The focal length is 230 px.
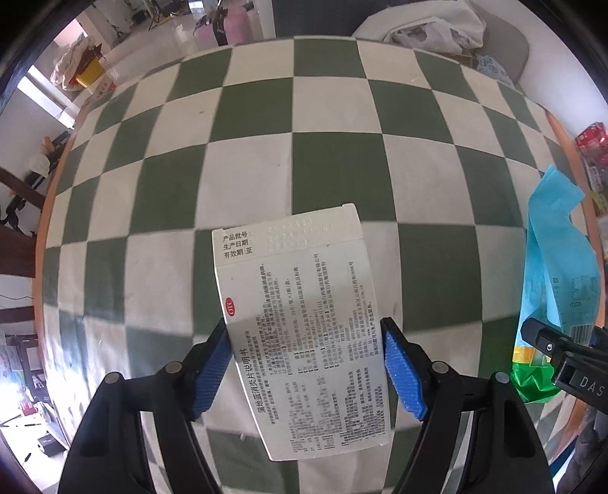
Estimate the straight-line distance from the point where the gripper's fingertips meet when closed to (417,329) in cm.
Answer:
9.5

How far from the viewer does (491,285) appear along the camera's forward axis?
0.16 metres

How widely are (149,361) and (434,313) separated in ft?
0.82

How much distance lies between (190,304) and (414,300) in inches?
6.94

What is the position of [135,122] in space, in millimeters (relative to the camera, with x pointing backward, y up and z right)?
(-210, 176, -219)

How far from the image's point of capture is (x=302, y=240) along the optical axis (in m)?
0.11

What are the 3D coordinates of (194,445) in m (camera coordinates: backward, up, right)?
(-0.039, -0.046, -0.026)

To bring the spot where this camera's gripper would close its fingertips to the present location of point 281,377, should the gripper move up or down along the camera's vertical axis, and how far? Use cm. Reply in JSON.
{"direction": "down", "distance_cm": 2.5}

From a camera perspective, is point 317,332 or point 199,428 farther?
point 199,428

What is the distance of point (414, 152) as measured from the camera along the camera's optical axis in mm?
182

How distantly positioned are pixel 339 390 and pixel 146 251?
192mm

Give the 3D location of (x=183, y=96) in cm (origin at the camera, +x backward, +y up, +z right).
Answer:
(-21.1, 19.7, -14.6)

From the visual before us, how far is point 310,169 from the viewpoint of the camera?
18.5 cm

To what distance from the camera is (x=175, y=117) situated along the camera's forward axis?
8.03 inches

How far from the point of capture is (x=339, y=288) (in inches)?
4.27

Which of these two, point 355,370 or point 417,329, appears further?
point 417,329

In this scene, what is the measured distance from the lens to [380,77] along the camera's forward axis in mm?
201

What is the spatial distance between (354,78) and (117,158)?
0.969ft

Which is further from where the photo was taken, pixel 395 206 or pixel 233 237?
pixel 395 206

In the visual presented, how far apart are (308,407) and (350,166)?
0.18 meters

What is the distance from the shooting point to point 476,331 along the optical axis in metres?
0.16

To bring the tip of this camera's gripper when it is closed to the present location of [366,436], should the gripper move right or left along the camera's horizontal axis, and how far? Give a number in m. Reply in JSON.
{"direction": "right", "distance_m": 0.037}

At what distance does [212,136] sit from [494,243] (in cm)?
28.8

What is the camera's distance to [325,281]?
0.356 feet

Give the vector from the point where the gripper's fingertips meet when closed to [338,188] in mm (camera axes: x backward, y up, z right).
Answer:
(-50, 90, 29)
